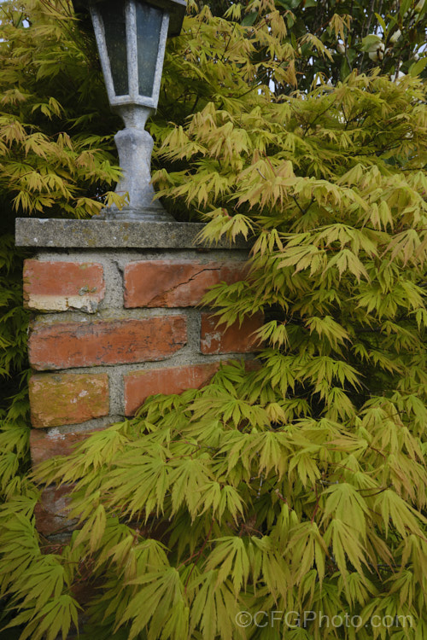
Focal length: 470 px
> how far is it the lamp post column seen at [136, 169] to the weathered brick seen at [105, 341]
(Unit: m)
0.279
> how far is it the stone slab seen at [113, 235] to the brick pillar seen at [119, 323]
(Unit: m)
0.123
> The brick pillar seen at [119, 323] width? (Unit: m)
0.329
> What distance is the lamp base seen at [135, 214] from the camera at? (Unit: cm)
69.9
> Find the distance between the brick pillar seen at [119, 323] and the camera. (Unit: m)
0.666
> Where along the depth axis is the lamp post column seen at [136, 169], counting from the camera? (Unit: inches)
29.1
